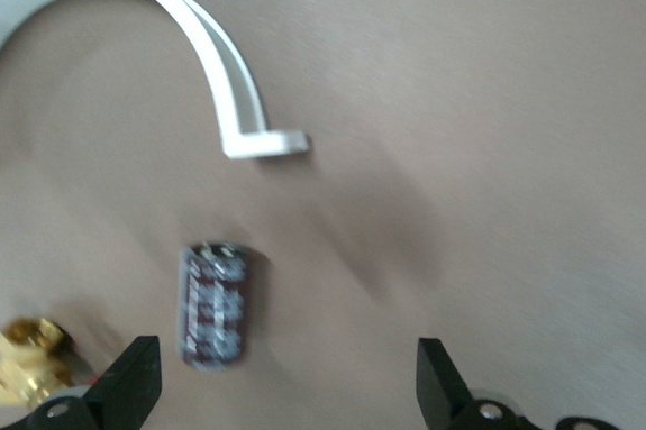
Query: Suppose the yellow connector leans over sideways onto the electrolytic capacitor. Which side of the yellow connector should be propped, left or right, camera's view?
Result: Right
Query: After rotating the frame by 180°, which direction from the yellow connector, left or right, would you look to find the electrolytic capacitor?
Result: Left
